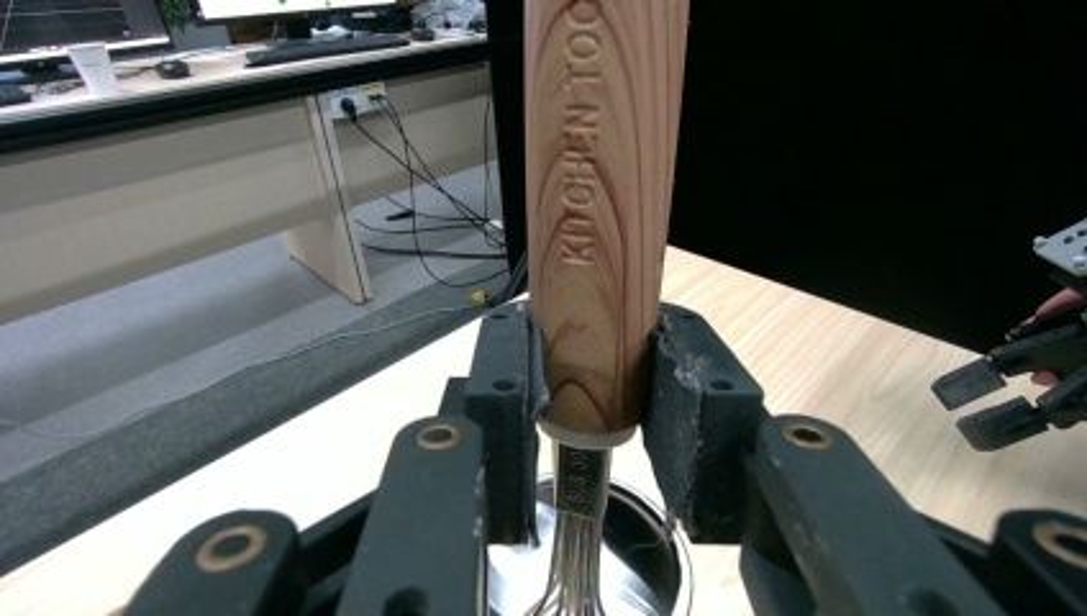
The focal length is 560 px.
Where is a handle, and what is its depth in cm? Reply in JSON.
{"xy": [606, 44], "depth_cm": 7.8}
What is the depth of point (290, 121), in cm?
145.3
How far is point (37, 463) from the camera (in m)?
1.28
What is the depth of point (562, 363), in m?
0.10
